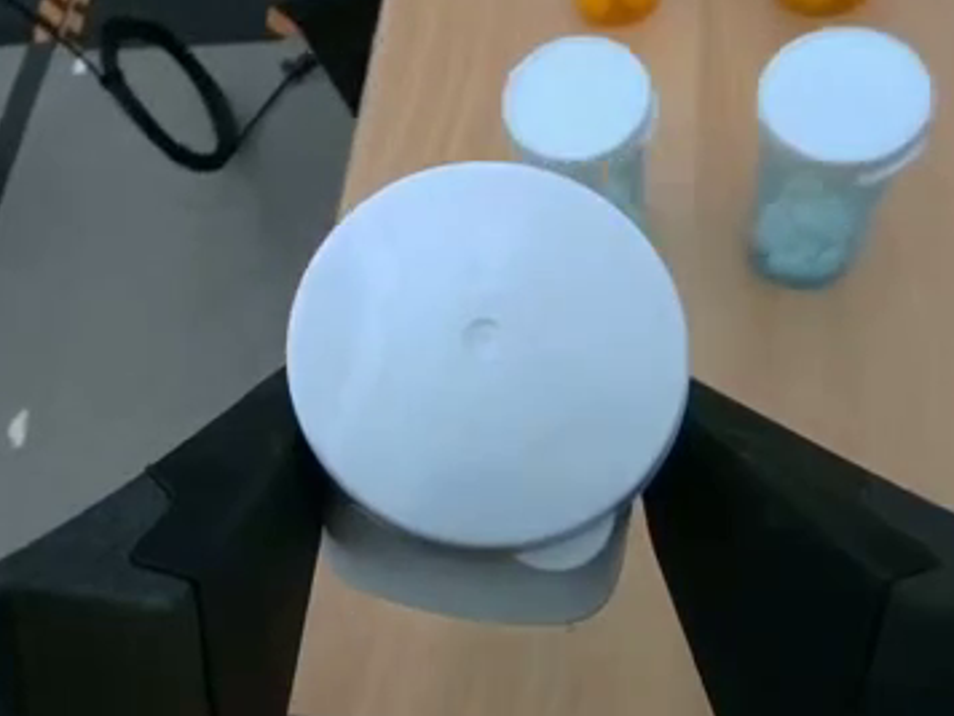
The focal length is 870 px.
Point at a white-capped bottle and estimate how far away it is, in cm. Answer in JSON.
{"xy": [486, 355], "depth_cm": 8.1}
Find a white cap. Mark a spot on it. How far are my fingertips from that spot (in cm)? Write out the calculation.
Where the fingertips would meet: pixel (481, 418), depth ≈ 11.0 cm
White cap: pixel (338, 478), depth ≈ 7.9 cm
Ahead = object depth - fingertip depth = 7.9 - 11.0 = -3.1 cm
Right of the fingertips ≈ -1.6 cm
Down from the fingertips ≈ 0.0 cm
Total distance = √(ahead² + right² + down²) = √((-3.1)² + (-1.6)² + 0.0²) = 3.5 cm
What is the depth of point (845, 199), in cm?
15.2
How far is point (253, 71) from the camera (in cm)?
154.4
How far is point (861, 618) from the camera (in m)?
0.061
